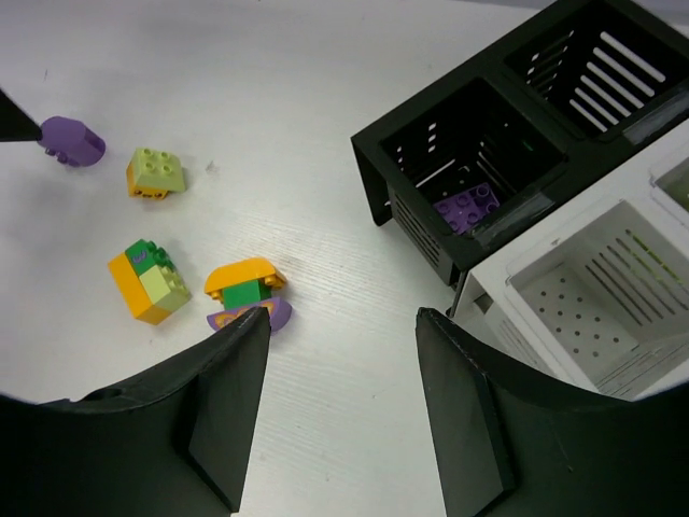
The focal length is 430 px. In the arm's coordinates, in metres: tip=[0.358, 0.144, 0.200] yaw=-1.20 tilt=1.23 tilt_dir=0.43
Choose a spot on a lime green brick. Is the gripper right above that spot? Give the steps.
Lime green brick: at (168, 293)
Spot straight below the gripper: (387, 373)
Gap right in the picture: about -0.179 m
Gap up in the picture: about 0.065 m
Picture right, in the arm's axes = (cos(yaw), sin(yaw)) = (cos(-1.20), sin(-1.20)) = (0.362, -0.932)
Picture up, in the arm's axes = (-sin(yaw), cos(yaw)) = (0.932, 0.362)
Move = gap right * picture right + gap up * picture up = -0.179 * (0.362, -0.932) + 0.065 * (0.932, 0.362) = (-0.004, 0.190) m
New position = tip + move = (0.358, 0.144) + (-0.004, 0.190) = (0.354, 0.334) m
Distance to move = sqrt((-0.004)^2 + 0.190^2) = 0.190 m
Lined up (within 0.02 m)? 0.190 >= 0.02, so no
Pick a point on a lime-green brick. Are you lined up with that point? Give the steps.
Lime-green brick: at (156, 169)
Spot straight below the gripper: (387, 373)
Gap right in the picture: about -0.205 m
Gap up in the picture: about 0.184 m
Picture right, in the arm's axes = (cos(yaw), sin(yaw)) = (cos(-1.20), sin(-1.20)) = (0.362, -0.932)
Picture up, in the arm's axes = (-sin(yaw), cos(yaw)) = (0.932, 0.362)
Move = gap right * picture right + gap up * picture up = -0.205 * (0.362, -0.932) + 0.184 * (0.932, 0.362) = (0.097, 0.258) m
New position = tip + move = (0.358, 0.144) + (0.097, 0.258) = (0.455, 0.402) m
Distance to move = sqrt(0.097^2 + 0.258^2) = 0.276 m
Lined up (within 0.02 m)? 0.276 >= 0.02, so no
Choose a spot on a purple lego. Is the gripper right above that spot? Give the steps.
Purple lego: at (68, 140)
Spot straight below the gripper: (387, 373)
Gap right in the picture: about -0.318 m
Gap up in the picture: about 0.234 m
Picture right, in the arm's axes = (cos(yaw), sin(yaw)) = (cos(-1.20), sin(-1.20)) = (0.362, -0.932)
Picture up, in the arm's axes = (-sin(yaw), cos(yaw)) = (0.932, 0.362)
Move = gap right * picture right + gap up * picture up = -0.318 * (0.362, -0.932) + 0.234 * (0.932, 0.362) = (0.103, 0.381) m
New position = tip + move = (0.358, 0.144) + (0.103, 0.381) = (0.461, 0.525) m
Distance to move = sqrt(0.103^2 + 0.381^2) = 0.395 m
Lined up (within 0.02 m)? 0.395 >= 0.02, so no
